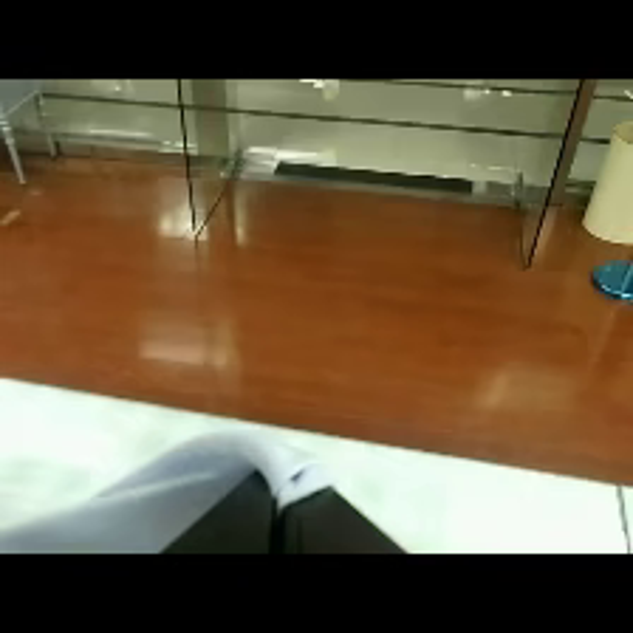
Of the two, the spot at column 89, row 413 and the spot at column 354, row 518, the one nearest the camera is the spot at column 354, row 518.
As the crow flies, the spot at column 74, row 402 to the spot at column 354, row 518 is 86.5 cm.
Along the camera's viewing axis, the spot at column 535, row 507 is 82.1 cm out.
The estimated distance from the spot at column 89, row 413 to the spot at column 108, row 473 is 11.4 cm.
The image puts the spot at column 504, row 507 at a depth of 82.1 cm.
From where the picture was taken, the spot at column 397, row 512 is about 81.3 cm away.
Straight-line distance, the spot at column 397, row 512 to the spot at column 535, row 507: 17.7 cm.
